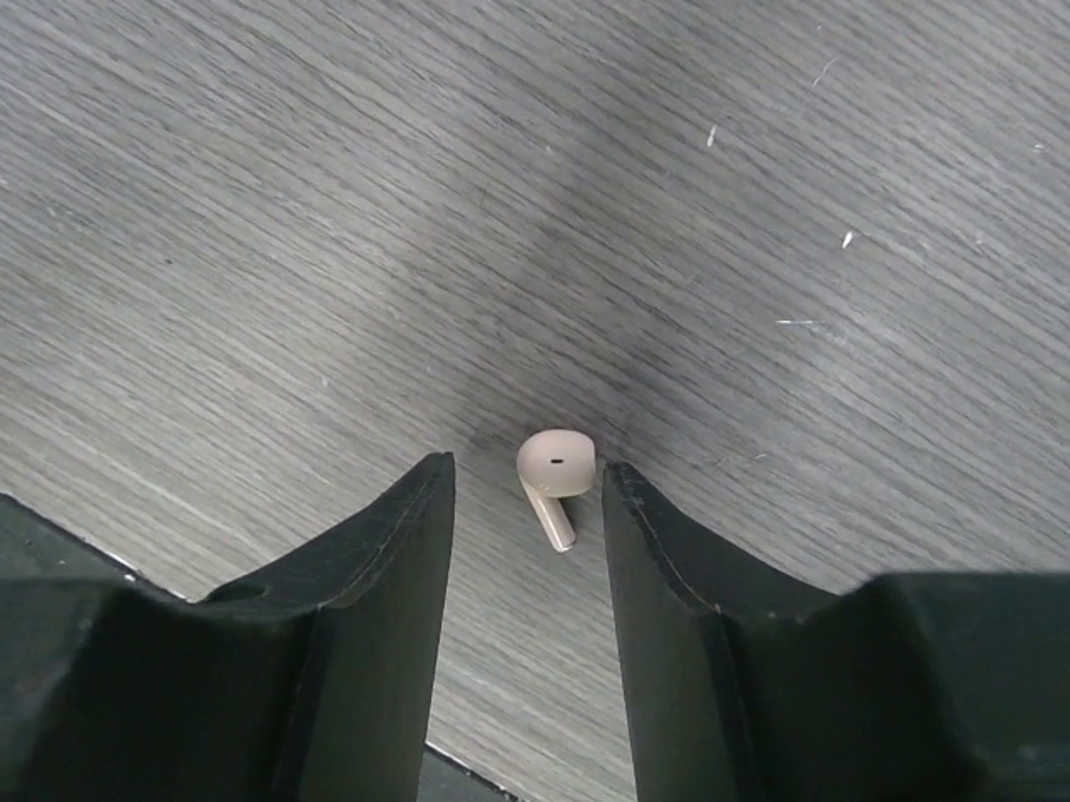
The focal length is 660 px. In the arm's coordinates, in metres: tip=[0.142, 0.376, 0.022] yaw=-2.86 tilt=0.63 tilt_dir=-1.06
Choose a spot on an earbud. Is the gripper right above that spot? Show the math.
Earbud: at (555, 460)
Where the gripper would land: (525, 479)
Gap right in the picture: about 0.008 m
Gap up in the picture: about 0.005 m
Picture right, in the arm's axes = (cos(yaw), sin(yaw)) = (cos(-2.86), sin(-2.86)) = (-0.961, -0.278)
Picture up, in the arm's axes = (-sin(yaw), cos(yaw)) = (0.278, -0.961)
Move = gap right * picture right + gap up * picture up = 0.008 * (-0.961, -0.278) + 0.005 * (0.278, -0.961) = (-0.006, -0.007) m
New position = tip + move = (0.142, 0.376) + (-0.006, -0.007) = (0.136, 0.369) m
Length of the move = sqrt((-0.006)^2 + (-0.007)^2) = 0.009 m
Lined up (within 0.02 m)? 0.009 < 0.02, so yes
